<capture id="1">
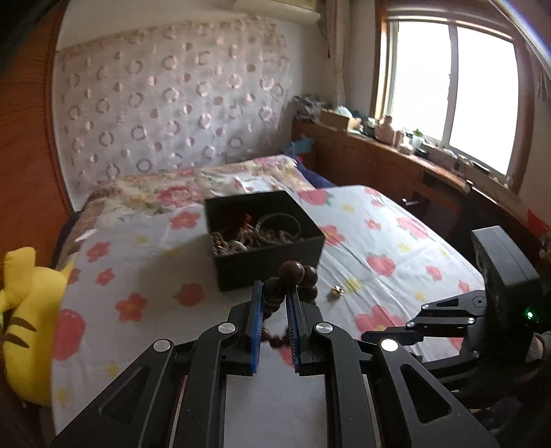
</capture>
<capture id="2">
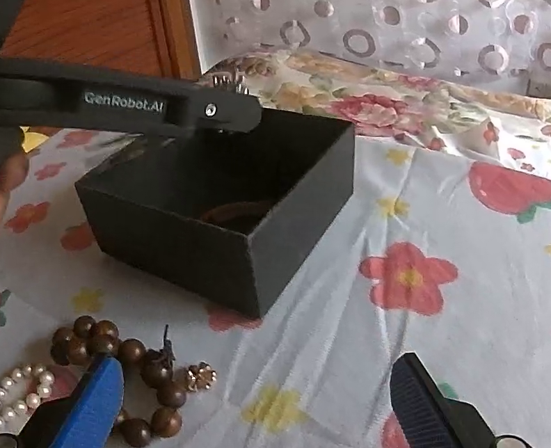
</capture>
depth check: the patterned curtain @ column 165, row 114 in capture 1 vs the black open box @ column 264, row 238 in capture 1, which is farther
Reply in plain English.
Between the patterned curtain @ column 165, row 114 in capture 1 and the black open box @ column 264, row 238 in capture 1, the more distant from the lens is the patterned curtain.
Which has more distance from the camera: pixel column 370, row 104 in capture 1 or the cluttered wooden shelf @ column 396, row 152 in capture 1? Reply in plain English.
Of the cluttered wooden shelf @ column 396, row 152 in capture 1 and pixel column 370, row 104 in capture 1, the one with the larger depth is pixel column 370, row 104 in capture 1.
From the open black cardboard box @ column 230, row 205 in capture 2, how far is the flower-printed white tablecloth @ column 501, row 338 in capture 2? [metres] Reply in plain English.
distance from the open black cardboard box @ column 230, row 205 in capture 2 to the flower-printed white tablecloth @ column 501, row 338 in capture 2 is roughly 0.19 metres
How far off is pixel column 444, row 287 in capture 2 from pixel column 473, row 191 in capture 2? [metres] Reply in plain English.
The distance from pixel column 473, row 191 in capture 2 to pixel column 444, row 287 in capture 2 is 0.10 metres.
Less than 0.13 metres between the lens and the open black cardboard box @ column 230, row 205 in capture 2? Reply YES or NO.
NO.
